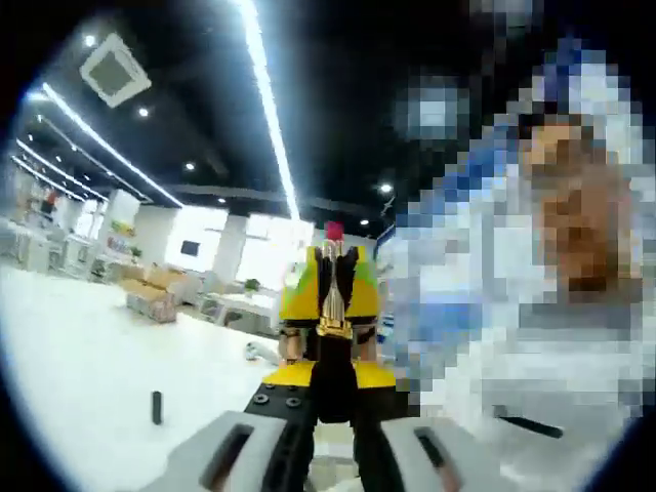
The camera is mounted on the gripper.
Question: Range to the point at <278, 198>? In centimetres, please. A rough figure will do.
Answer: Roughly 438 centimetres from the viewpoint.

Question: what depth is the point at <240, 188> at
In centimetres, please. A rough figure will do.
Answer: The camera is 426 centimetres from the point at <240, 188>.

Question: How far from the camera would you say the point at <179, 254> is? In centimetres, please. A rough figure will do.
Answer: Close to 464 centimetres.

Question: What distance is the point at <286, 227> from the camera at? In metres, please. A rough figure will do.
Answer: About 5.21 metres from the camera.

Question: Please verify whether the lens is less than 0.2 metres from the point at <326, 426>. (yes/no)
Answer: No.

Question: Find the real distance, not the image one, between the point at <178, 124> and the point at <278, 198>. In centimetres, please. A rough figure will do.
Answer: 262 centimetres or so.

